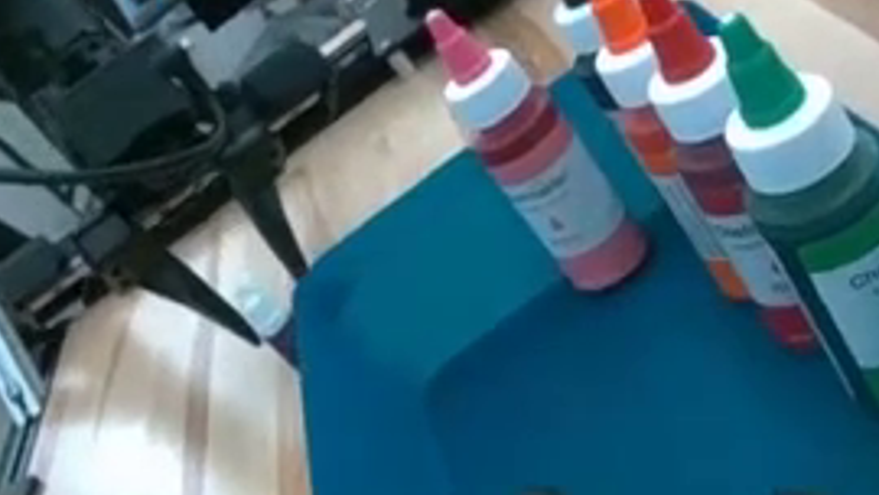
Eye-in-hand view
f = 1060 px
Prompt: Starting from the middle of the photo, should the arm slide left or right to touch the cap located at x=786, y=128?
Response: right

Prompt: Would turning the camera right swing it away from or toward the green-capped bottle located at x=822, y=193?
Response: toward

